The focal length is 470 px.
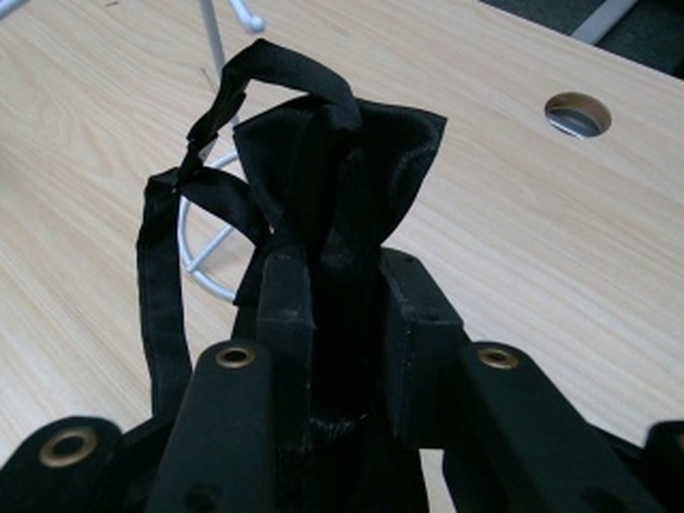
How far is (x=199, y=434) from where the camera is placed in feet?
0.18

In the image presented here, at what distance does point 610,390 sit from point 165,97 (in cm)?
39.1

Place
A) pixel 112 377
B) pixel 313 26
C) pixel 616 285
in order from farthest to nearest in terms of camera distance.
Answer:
pixel 313 26 → pixel 616 285 → pixel 112 377

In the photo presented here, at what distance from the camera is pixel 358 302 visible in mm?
92

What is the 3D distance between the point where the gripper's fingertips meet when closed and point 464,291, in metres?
0.21

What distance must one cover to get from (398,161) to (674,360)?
0.922 ft

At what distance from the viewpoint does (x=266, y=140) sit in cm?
10.6

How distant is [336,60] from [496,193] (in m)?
0.18

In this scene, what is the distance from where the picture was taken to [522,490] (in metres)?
0.05

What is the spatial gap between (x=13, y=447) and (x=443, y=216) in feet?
1.02

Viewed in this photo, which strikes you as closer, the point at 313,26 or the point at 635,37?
the point at 313,26

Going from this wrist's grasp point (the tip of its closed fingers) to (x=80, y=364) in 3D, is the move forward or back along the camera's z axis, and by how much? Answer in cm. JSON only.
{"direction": "forward", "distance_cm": 16.6}

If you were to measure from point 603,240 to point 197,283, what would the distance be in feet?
0.90

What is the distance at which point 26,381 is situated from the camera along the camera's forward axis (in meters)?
0.27

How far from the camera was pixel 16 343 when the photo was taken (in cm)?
28.5

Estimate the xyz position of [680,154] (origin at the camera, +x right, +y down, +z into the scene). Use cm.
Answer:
(24.7, -7.5, 36.4)

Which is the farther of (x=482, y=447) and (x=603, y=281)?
(x=603, y=281)

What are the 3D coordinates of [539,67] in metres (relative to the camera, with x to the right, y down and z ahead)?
(0.165, -0.160, 0.407)

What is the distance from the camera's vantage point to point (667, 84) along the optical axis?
1.306ft

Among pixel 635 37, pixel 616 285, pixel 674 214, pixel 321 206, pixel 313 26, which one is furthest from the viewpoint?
pixel 635 37

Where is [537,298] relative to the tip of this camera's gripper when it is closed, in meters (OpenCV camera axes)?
(0.125, 0.020, 0.195)

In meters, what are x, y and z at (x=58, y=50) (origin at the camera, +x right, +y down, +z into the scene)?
(-0.275, -0.201, 0.425)

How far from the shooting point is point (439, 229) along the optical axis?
1.086 feet

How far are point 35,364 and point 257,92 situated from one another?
0.886 feet

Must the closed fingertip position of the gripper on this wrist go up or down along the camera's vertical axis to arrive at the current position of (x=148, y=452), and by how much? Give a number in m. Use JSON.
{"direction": "down", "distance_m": 0.022}

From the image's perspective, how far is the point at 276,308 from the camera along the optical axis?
7.7cm
